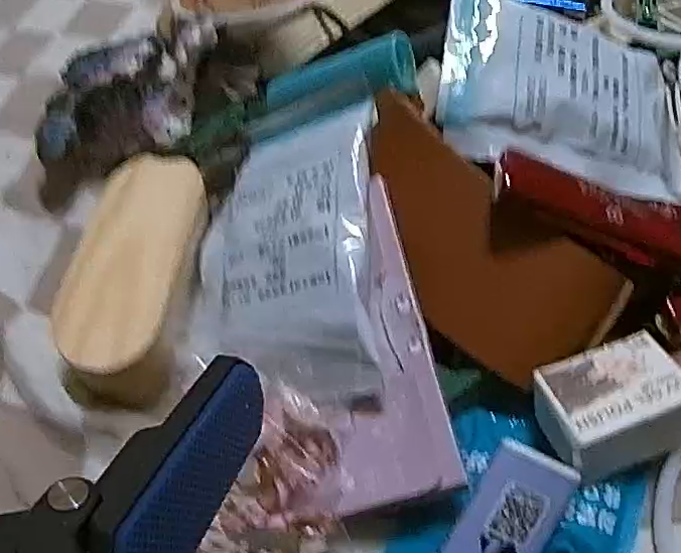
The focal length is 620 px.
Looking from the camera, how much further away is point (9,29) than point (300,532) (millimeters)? Roughly 160mm.
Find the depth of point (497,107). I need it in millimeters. 179mm from the camera.
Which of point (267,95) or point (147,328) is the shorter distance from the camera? The nearer one is point (147,328).
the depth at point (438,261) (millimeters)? The depth is 172mm.
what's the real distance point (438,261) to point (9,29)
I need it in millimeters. They're about 295mm apart.
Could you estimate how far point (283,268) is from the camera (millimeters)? 168mm, roughly.
